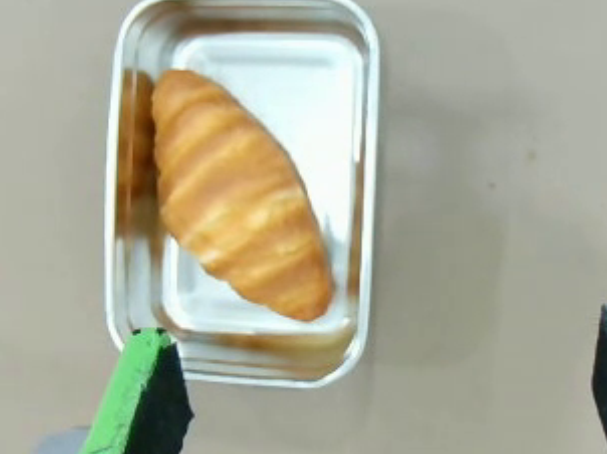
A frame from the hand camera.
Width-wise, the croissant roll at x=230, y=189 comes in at 68 mm.
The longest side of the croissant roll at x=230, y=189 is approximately 135 mm.
